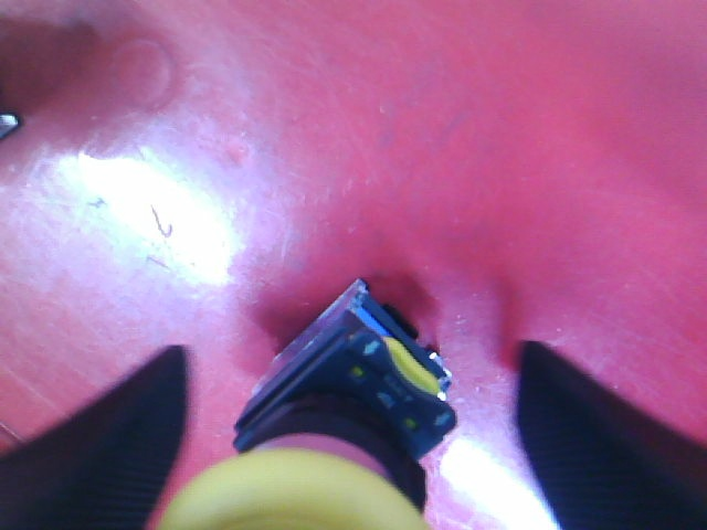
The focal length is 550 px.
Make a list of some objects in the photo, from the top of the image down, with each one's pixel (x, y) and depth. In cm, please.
- black metal part: [390, 309], 13.8 cm
- black metal part: [344, 353], 10.1 cm
- black metal part: [600, 463], 9.1 cm
- black metal part: [108, 465], 8.5 cm
- yellow round knob: [286, 488], 7.1 cm

